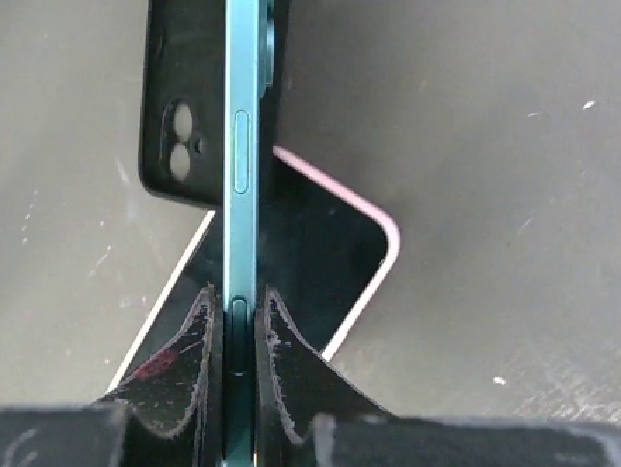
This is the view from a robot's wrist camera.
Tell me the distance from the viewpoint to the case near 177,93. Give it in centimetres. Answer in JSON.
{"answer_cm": 24.0}

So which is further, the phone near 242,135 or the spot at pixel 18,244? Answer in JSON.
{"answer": "spot at pixel 18,244"}

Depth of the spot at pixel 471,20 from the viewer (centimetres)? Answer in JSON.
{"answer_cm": 21.2}

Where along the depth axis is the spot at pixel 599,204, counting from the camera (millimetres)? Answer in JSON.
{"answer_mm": 206}

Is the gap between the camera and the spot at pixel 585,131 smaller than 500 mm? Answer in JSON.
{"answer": true}

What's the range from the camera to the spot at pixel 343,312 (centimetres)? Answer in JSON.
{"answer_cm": 22.0}

